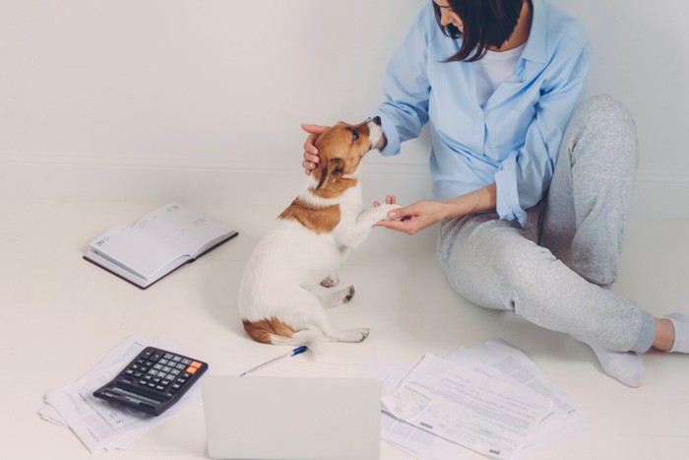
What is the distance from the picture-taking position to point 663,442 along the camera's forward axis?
65.0 inches

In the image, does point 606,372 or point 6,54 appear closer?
point 606,372

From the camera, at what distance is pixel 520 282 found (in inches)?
68.4

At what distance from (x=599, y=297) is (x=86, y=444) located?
1099mm

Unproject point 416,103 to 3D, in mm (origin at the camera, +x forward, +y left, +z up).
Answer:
(2084, -184, 321)

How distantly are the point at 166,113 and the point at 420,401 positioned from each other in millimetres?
1137

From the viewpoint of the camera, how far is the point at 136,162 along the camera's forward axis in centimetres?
241

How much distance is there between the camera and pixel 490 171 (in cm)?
201

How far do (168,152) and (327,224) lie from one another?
2.39 feet

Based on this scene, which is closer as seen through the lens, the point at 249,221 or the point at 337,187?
the point at 337,187

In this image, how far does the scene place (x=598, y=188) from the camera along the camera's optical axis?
1.79m

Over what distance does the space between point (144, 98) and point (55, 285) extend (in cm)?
58

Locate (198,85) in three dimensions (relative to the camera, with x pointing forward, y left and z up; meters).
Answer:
(2.29, 0.41, 0.40)

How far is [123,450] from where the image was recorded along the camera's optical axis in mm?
1609

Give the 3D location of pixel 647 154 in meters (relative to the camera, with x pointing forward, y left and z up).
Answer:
(2.36, -0.87, 0.22)

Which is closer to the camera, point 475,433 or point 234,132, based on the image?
point 475,433

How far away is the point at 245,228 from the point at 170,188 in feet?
0.92

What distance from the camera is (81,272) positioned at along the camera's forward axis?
84.7 inches

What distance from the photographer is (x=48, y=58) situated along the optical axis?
2.27m

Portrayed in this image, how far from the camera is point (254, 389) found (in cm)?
154

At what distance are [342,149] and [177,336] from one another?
0.59 meters
